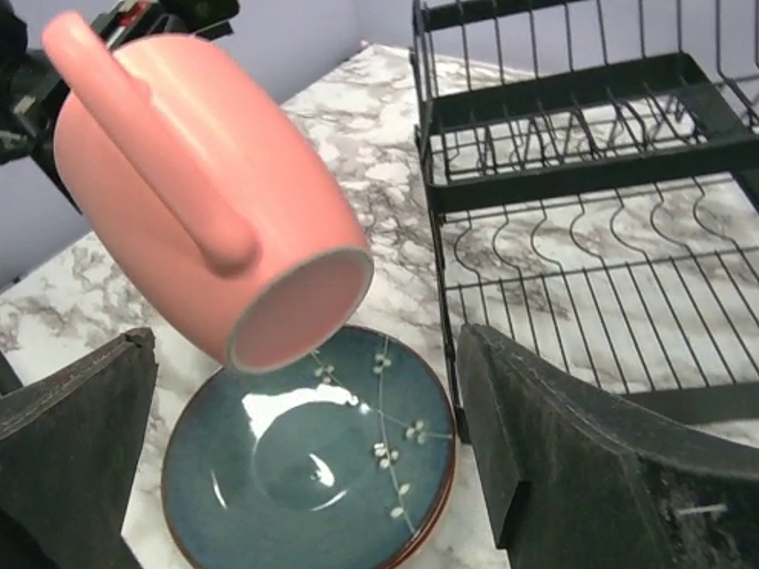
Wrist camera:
**Along the tool's pointing axis, how far past the tip is the mug in cm? Digits only.**
3.6

**Guess how far the dark teal-blue plate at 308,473 is from the lens. (in cm) Digits only.**
42.6

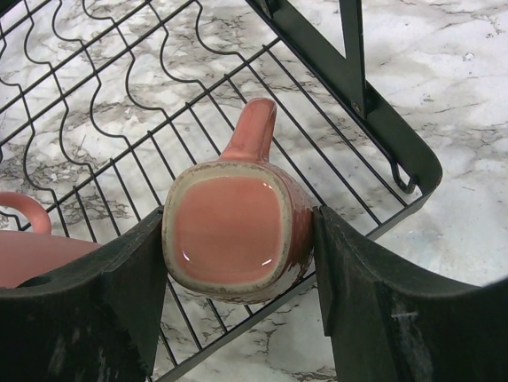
**Guess how far the pink mug at 237,235 is from the lens. (in cm) Digits only.**
11.4

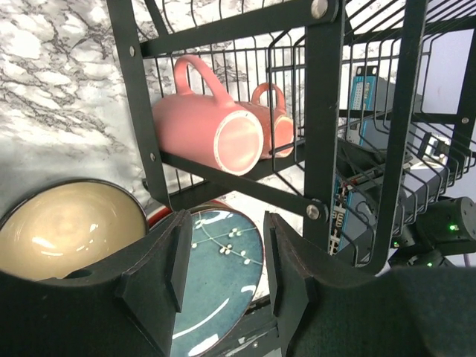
**Guess how far the pink mug at 209,130 is from the lens. (in cm) Digits only.**
24.3

